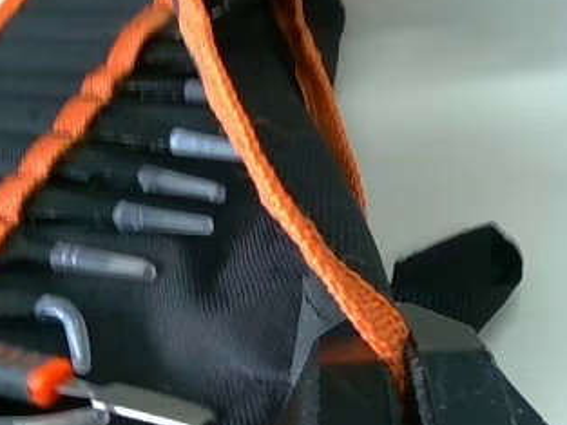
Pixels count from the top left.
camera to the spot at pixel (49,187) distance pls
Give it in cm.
18 cm
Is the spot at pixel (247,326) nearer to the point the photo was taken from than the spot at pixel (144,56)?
yes
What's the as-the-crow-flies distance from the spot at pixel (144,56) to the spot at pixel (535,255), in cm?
12 cm
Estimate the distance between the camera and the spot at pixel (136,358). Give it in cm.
14 cm
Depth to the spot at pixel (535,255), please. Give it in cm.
16 cm
